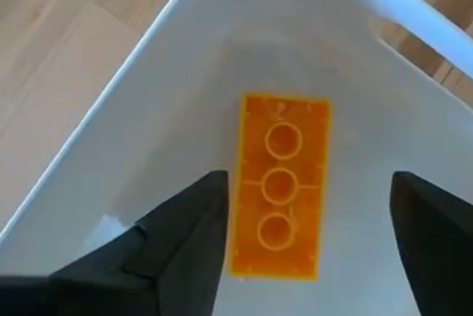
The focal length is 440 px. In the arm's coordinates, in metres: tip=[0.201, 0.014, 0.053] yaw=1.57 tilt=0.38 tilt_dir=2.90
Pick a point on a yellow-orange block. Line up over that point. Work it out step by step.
Yellow-orange block: at (280, 184)
Spot straight below the gripper: (298, 177)
Offset right in the picture ~ -0.007 m
Offset up in the picture ~ -0.002 m
Picture right, in the arm's axes = (cos(yaw), sin(yaw)) = (cos(1.57), sin(1.57)) = (0.001, 1.000)
Picture up, in the arm's axes = (-sin(yaw), cos(yaw)) = (-1.000, 0.001)
Move = offset right * picture right + offset up * picture up = -0.007 * (0.001, 1.000) + (-0.002) * (-1.000, 0.001) = (0.002, -0.007) m
Goal = tip + move = (0.201, 0.014) + (0.002, -0.007) = (0.203, 0.007) m
Distance to move = sqrt(0.002**2 + (-0.007)**2) = 0.007 m
Lined up to begin with (within 0.02 m)? 0.007 < 0.02, so yes
